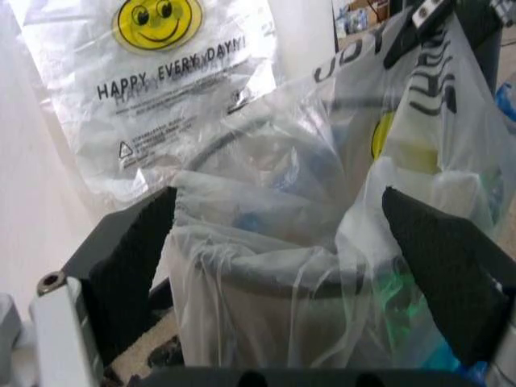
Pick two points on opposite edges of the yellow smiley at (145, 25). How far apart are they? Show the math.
True size ≈ 12.2 cm
Opposite edges: (113, 25), (200, 25)
Size in pixels = 200 - 113 = 87 px
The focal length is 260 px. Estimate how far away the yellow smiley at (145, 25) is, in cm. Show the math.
Distance from the camera = focal length · true size / size in pixels = 260 · 12.2 / 87 = 36.5 cm
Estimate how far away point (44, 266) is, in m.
0.38
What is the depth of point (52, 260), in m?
0.38
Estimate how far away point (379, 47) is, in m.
0.24
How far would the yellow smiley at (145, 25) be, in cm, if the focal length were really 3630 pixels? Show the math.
Distance from the camera = focal length · true size / size in pixels = 3630 · 12.2 / 87 = 509.0 cm
